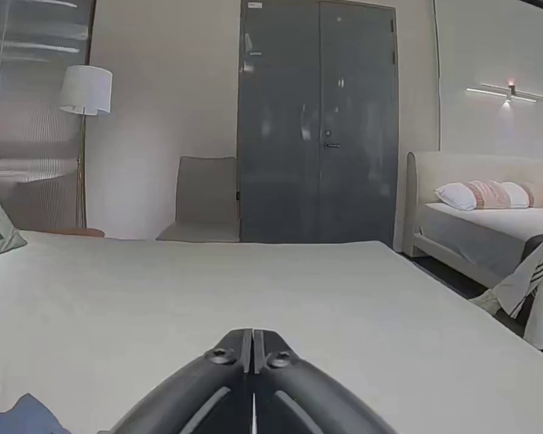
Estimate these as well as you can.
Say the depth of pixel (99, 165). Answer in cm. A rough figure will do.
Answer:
274 cm.
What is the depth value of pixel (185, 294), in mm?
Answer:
844 mm.
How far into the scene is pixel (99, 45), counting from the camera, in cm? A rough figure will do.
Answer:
259 cm.
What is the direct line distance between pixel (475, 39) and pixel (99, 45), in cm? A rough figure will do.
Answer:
372 cm.
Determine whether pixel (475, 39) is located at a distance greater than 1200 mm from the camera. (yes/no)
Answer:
Yes.
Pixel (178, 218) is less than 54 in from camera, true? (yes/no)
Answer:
No.
